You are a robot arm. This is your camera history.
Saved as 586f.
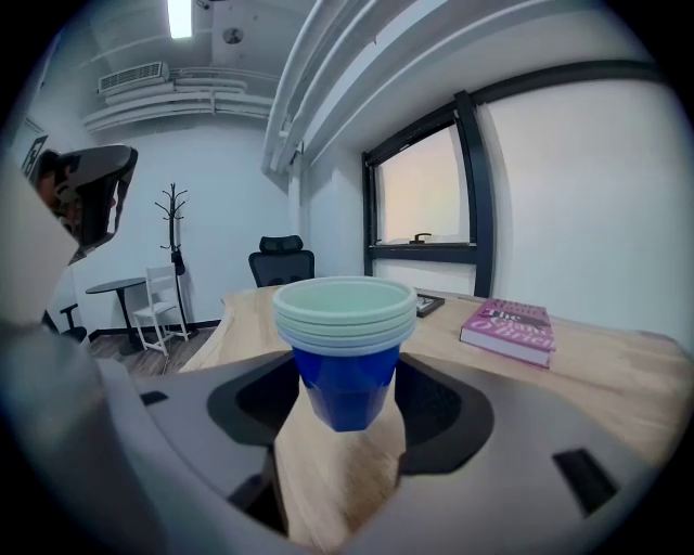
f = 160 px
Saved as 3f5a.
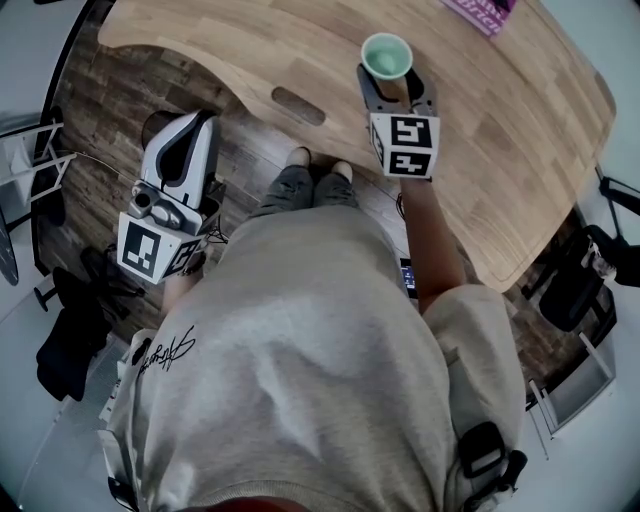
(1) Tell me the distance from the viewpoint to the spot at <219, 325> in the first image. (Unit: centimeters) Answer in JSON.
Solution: {"answer_cm": 33.2}
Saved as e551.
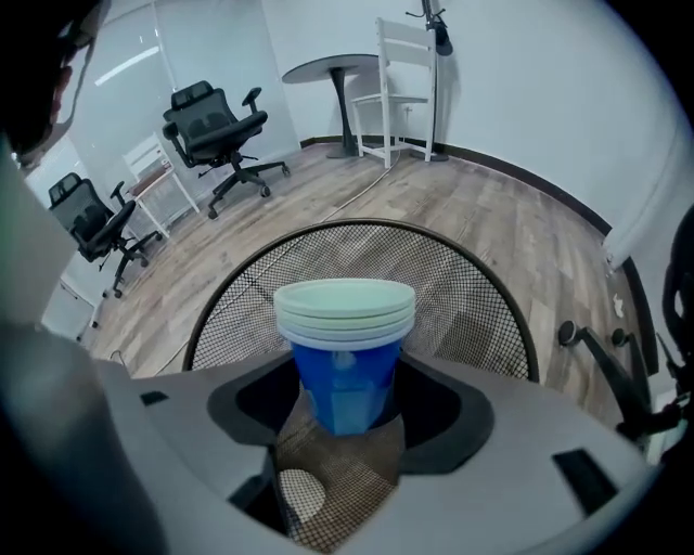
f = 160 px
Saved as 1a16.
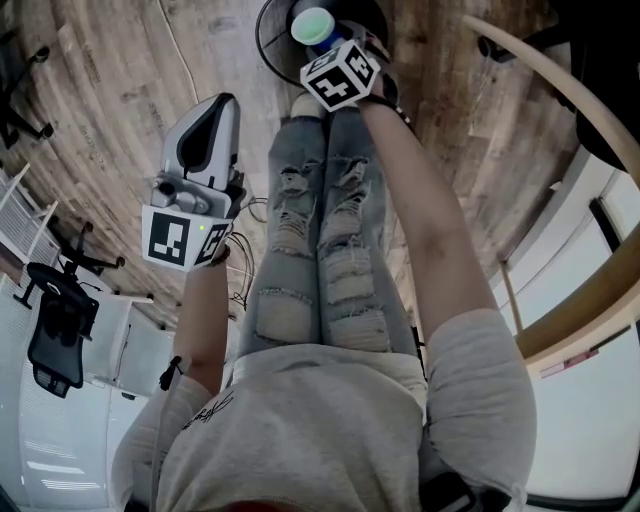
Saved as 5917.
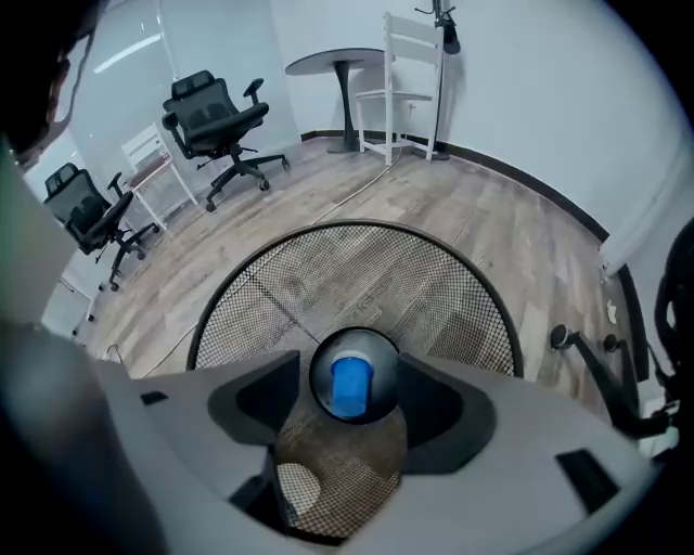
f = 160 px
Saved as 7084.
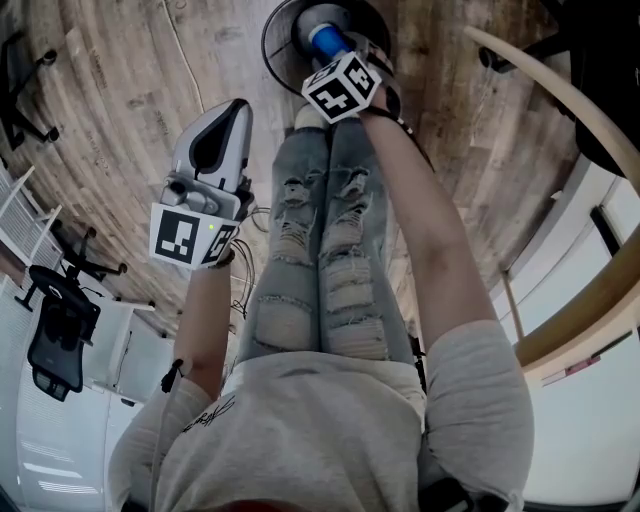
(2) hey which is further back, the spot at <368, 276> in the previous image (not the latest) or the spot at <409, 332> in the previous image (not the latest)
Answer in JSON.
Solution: {"answer": "spot at <368, 276> in the previous image (not the latest)"}
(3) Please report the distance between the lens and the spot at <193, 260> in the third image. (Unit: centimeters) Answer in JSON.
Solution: {"answer_cm": 62.4}
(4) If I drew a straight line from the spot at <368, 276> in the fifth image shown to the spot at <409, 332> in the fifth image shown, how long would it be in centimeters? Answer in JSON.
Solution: {"answer_cm": 17.3}
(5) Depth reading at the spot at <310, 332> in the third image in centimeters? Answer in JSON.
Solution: {"answer_cm": 6.0}
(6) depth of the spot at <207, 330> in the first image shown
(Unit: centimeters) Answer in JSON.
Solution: {"answer_cm": 162.7}
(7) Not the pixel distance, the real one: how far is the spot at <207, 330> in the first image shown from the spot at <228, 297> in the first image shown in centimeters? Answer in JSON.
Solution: {"answer_cm": 172.6}
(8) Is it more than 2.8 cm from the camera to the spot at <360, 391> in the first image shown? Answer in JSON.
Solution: {"answer": true}
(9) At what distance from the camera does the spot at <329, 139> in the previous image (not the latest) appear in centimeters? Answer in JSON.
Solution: {"answer_cm": 159.9}
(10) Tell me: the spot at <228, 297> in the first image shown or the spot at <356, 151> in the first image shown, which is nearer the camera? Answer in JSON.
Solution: {"answer": "spot at <228, 297> in the first image shown"}
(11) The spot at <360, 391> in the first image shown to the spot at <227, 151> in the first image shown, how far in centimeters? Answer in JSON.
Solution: {"answer_cm": 265.5}
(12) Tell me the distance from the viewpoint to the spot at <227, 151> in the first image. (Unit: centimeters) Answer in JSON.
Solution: {"answer_cm": 153.2}
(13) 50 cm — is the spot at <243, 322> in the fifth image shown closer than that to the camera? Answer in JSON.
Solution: {"answer": true}
